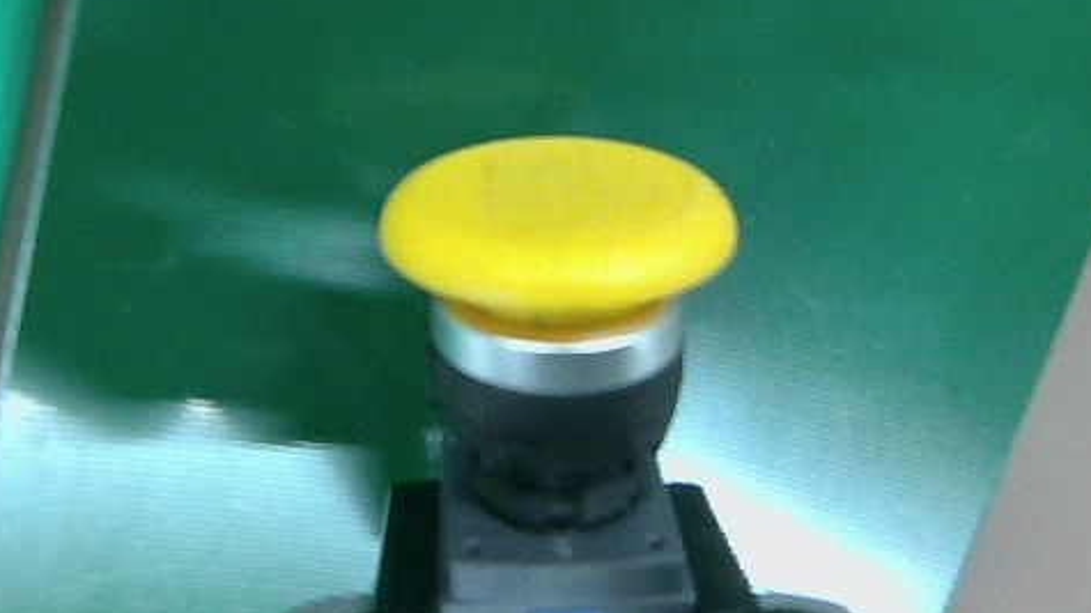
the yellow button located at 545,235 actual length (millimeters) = 41
